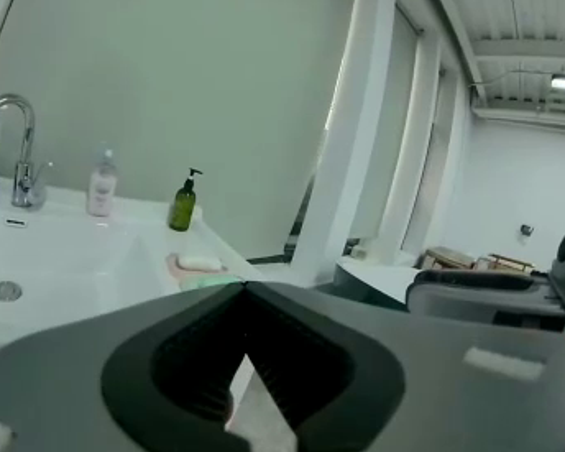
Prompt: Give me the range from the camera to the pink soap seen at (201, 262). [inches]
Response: 20.0 inches

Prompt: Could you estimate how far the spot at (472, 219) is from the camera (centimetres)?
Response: 335.6 centimetres

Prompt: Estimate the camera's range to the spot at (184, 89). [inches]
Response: 30.5 inches

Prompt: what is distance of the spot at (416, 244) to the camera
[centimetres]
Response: 277.0 centimetres

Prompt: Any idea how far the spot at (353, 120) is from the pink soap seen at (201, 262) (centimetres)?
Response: 115.7 centimetres

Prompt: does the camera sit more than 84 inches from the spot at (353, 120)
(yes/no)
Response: no

